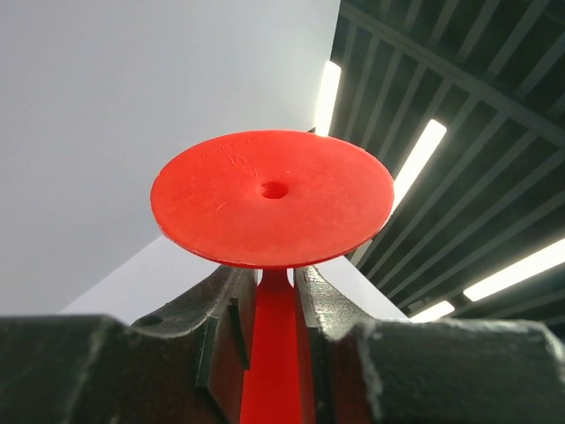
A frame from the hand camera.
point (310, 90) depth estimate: 105.9 centimeters
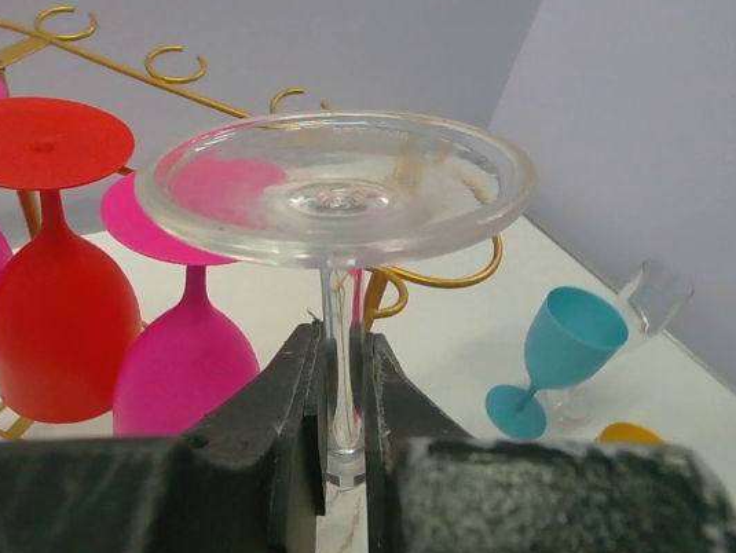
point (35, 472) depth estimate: 3.2 centimeters
